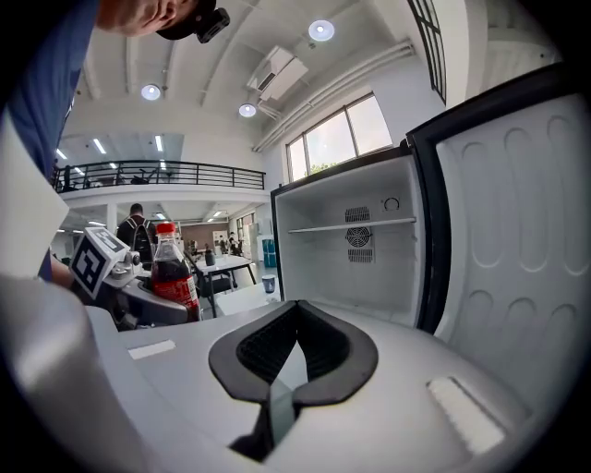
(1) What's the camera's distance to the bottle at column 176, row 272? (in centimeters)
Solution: ~15.0 centimeters
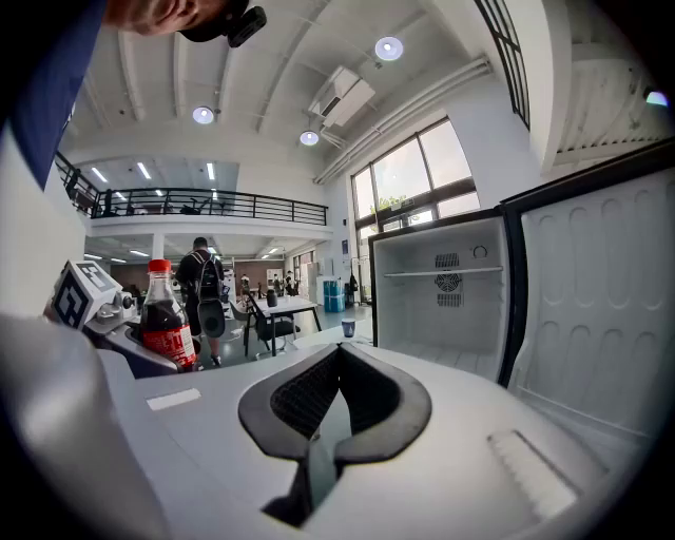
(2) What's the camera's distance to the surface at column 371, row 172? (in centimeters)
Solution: ~445.0 centimeters
